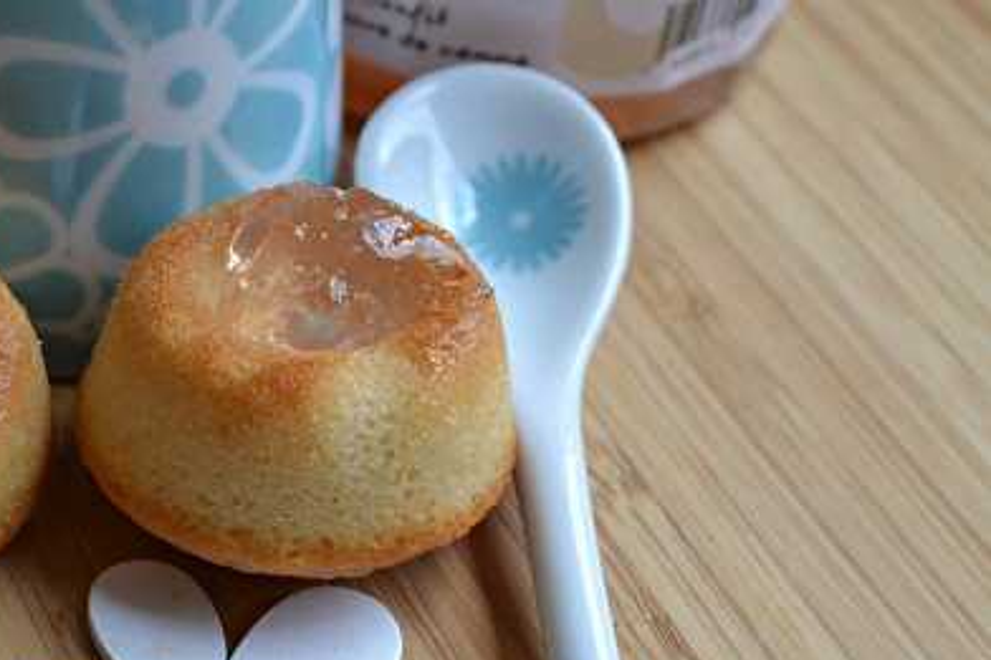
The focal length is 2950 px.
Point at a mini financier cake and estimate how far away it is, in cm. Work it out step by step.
Pixel: (302, 388)
Endpoints: (84, 388), (504, 383)
Size in the image = √((504 − 84)² + (388 − 383)²) = 420 px
Real size ≈ 4.2 cm
Distance = focal length × real size / size in the image = 2950 × 4.2 / 420 = 29.5 cm
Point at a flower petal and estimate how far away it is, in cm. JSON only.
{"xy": [319, 658], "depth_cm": 29.9}
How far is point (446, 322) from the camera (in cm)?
29.6
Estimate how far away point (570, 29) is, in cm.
34.0
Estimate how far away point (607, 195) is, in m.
0.34
